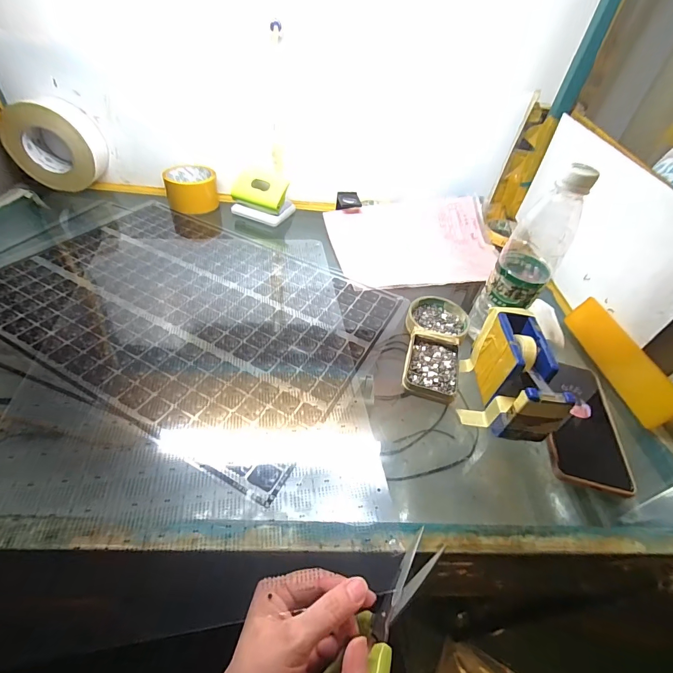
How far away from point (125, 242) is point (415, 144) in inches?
25.27

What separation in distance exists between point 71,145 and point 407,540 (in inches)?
31.52

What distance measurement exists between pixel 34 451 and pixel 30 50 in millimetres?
688

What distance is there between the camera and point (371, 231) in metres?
0.673

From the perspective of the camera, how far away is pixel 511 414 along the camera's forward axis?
35.0 cm

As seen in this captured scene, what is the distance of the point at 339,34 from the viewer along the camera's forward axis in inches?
29.13

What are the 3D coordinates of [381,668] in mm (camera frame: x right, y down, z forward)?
(30, 216, 230)

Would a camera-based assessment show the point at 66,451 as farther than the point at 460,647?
No

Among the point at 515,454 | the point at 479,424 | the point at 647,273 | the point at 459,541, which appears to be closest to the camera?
the point at 459,541

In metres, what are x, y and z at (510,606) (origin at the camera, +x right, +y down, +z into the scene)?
(0.445, 0.691, 0.905)

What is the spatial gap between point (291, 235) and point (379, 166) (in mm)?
297

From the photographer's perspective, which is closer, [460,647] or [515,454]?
[515,454]

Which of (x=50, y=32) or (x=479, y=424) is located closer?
(x=479, y=424)

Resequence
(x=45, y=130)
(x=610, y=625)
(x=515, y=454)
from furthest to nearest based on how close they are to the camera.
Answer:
1. (x=610, y=625)
2. (x=45, y=130)
3. (x=515, y=454)

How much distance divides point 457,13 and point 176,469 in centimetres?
95.6

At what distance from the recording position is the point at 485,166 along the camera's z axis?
2.522ft

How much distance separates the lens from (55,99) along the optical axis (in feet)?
2.031

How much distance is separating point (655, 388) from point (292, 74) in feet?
2.757

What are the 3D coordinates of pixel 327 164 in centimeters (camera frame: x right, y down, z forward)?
(-2.0, -40.1, 82.5)

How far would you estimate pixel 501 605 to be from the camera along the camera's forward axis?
2.986ft

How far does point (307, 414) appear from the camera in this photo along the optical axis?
0.379 metres

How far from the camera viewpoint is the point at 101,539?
0.929ft

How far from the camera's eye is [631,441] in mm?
447
